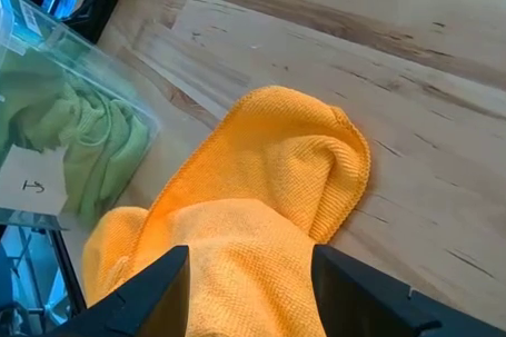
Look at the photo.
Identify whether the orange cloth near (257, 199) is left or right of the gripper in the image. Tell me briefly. Going by the photo, right.
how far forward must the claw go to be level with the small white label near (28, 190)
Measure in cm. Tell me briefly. 22 cm along the approach axis.
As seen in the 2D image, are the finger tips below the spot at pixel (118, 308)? No.
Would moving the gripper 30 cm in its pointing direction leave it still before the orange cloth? no
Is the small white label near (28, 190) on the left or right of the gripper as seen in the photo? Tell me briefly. I'd say left.
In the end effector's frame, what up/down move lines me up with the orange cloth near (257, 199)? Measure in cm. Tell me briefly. The gripper should go 3 cm down.
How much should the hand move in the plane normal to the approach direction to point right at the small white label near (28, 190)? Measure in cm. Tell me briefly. Shift 19 cm to the left and 5 cm down.
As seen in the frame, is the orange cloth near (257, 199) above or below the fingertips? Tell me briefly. In the frame, the orange cloth near (257, 199) is above the fingertips.
